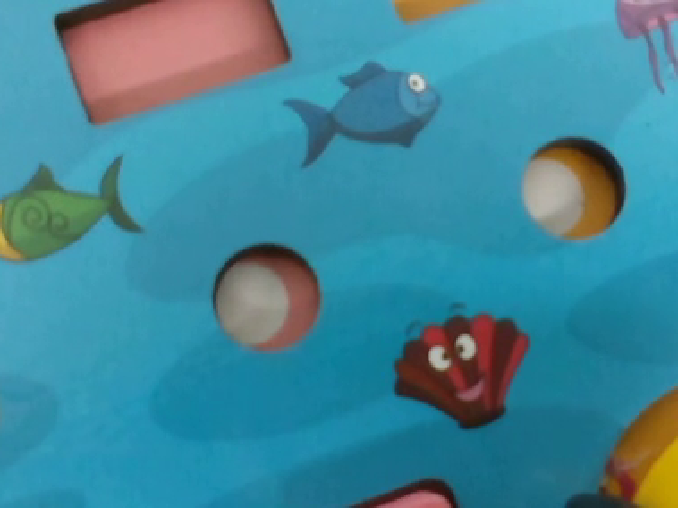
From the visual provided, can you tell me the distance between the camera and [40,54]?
135 mm

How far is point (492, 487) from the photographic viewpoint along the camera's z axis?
0.423 feet

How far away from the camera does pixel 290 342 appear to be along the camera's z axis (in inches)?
5.23

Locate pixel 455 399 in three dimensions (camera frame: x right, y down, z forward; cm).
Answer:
(1.4, 1.8, 13.0)

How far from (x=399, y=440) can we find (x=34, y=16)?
68 mm

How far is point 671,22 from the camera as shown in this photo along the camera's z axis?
0.140 meters

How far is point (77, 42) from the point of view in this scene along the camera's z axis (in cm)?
13.9

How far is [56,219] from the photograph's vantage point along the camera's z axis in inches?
5.17

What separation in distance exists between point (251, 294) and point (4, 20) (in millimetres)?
45

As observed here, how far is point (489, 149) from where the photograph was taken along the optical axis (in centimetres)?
13.6

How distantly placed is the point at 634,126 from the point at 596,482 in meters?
0.045

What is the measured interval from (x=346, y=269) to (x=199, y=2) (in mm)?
39

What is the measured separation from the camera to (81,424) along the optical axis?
0.127 meters

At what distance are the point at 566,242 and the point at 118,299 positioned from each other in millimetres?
55

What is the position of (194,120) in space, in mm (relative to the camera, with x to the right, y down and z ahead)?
(-18, -16, 135)

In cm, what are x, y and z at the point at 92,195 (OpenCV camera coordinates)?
(-3.0, -0.7, 13.2)

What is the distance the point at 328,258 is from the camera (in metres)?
0.132

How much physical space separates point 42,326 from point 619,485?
0.236 feet
